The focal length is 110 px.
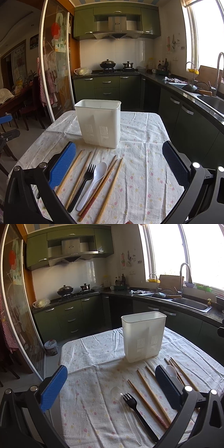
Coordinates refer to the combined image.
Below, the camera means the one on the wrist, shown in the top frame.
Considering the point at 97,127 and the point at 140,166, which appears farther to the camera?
the point at 97,127

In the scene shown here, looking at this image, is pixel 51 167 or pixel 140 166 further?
pixel 140 166

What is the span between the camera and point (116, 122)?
1.024 ft

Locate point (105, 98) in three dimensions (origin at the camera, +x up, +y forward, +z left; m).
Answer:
(0.266, 2.054, 0.136)

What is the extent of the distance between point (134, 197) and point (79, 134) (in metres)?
0.341

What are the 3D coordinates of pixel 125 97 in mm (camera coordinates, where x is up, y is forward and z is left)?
(287, 2043, -251)

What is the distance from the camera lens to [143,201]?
18.0 centimetres

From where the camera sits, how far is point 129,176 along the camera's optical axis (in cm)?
25.6

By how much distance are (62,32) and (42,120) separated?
1.844 metres

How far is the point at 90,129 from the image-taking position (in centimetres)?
35.0

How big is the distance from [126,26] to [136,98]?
5.063ft

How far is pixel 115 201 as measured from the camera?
19.1cm

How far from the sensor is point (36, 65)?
209.5 cm

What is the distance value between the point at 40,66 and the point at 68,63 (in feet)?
2.690

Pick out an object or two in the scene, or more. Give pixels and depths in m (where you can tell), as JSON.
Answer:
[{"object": "white plastic utensil holder", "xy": [99, 122], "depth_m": 0.322}, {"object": "black plastic fork", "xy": [86, 179], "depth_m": 0.249}, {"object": "floral cloth", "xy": [144, 172], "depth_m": 0.262}, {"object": "glass sliding door", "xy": [56, 69]}, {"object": "sink", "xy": [220, 105]}, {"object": "white spoon", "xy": [94, 179], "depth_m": 0.253}]

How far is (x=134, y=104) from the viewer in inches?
83.34

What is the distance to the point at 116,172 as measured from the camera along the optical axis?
275mm

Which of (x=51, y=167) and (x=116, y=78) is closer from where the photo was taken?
(x=51, y=167)
